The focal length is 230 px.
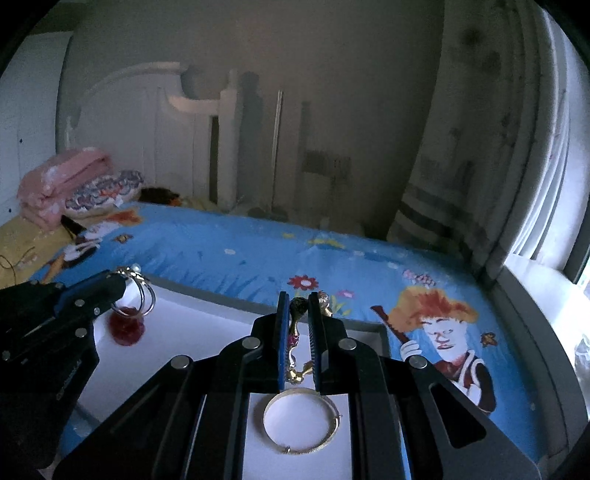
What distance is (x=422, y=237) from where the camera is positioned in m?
0.544

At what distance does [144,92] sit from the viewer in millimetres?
718

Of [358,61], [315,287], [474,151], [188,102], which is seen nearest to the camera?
[315,287]

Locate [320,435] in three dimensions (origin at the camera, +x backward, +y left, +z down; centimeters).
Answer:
(-13.1, -1.8, 15.0)

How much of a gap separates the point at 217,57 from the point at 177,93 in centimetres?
23.1

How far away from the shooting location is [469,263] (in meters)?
0.396

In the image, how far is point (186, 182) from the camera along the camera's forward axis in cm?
91.5

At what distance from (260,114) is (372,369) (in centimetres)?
90.0

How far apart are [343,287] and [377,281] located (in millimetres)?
60

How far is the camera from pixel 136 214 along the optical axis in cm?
40.6

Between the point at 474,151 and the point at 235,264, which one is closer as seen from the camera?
the point at 235,264

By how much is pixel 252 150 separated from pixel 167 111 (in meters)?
0.465

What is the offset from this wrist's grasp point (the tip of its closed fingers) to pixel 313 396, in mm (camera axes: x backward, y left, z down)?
(-34, -13, 93)

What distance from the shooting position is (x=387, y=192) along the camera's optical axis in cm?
82.8

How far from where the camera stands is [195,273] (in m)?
0.292

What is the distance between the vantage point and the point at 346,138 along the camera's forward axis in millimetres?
765

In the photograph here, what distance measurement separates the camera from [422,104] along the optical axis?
63.8 centimetres

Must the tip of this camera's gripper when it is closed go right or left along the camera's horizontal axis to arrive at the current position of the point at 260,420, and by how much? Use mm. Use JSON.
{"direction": "left", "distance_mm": 30}

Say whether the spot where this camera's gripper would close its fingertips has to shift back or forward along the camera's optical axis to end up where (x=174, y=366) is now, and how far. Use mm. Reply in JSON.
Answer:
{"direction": "back", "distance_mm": 68}

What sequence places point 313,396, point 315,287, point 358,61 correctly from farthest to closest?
1. point 358,61
2. point 315,287
3. point 313,396

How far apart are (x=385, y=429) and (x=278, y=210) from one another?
876mm

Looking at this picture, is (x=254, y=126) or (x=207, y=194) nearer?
(x=254, y=126)

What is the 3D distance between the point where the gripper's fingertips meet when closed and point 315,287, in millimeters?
173

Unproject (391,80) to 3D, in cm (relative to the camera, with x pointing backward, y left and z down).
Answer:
(-62.4, -34.4, -59.8)

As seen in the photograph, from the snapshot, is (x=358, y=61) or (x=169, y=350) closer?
(x=169, y=350)

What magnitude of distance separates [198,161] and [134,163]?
0.417 metres

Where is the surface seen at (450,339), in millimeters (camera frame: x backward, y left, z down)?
(-227, -198, 123)
